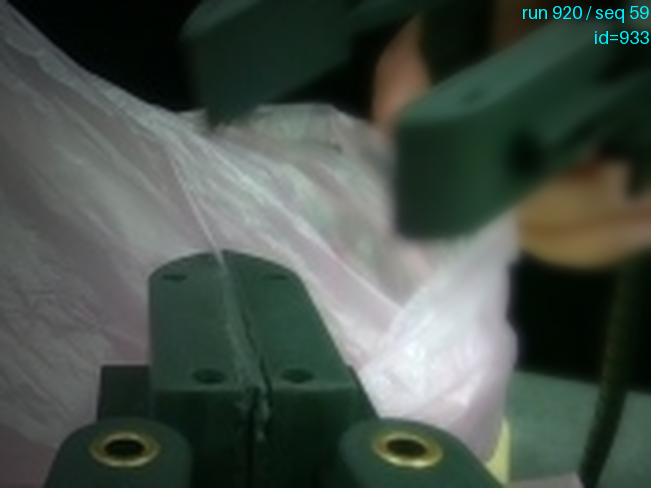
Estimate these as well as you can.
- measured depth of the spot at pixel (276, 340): 3.5 inches
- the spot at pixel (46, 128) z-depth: 5.7 inches
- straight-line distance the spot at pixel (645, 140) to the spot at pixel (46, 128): 4.5 inches
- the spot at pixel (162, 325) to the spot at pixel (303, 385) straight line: 0.7 inches
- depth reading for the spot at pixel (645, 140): 6.8 inches
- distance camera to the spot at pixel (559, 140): 5.7 inches
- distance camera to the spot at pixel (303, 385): 3.2 inches
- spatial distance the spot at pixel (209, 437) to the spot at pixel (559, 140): 3.6 inches
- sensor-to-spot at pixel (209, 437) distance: 3.1 inches
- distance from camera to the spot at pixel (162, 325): 3.5 inches
